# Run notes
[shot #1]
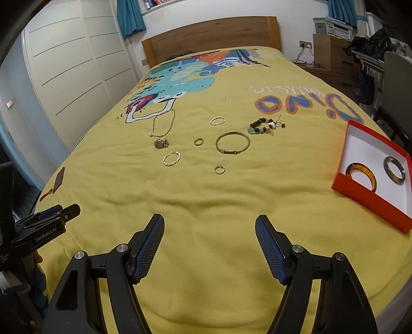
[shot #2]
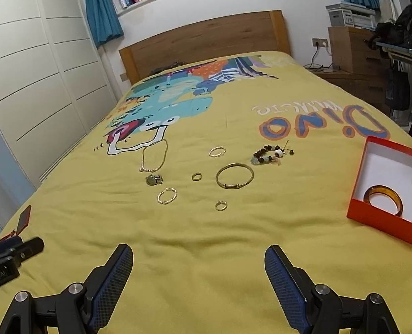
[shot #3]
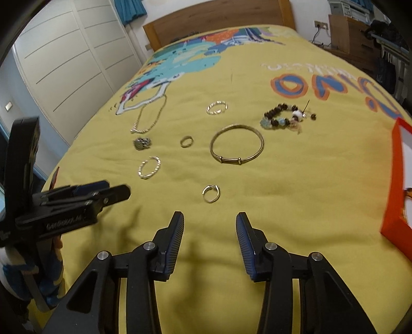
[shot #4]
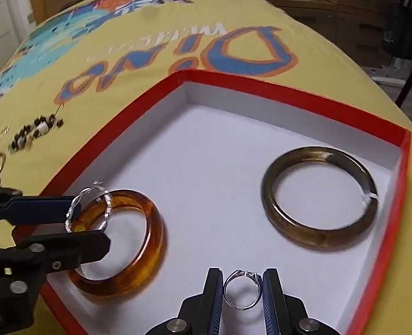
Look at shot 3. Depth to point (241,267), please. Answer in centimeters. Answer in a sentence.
I'd say 11.5 cm.

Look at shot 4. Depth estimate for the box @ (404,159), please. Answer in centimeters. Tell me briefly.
Around 11.9 cm.

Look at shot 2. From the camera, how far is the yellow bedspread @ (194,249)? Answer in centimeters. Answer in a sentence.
That's 26.7 cm.

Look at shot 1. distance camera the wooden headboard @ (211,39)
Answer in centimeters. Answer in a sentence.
It's 123.6 cm away.

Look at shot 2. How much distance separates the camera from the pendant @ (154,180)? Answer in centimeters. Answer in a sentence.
That's 43.2 cm.

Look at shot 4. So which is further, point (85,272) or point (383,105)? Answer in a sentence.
My answer is point (383,105).

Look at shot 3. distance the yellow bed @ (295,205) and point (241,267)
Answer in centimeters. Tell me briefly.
~7.5 cm

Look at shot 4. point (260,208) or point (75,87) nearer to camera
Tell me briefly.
Looks like point (260,208).

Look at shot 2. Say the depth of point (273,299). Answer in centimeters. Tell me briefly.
About 17.5 cm.

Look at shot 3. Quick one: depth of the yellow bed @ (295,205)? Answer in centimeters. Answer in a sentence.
The yellow bed @ (295,205) sits about 13.2 cm away.

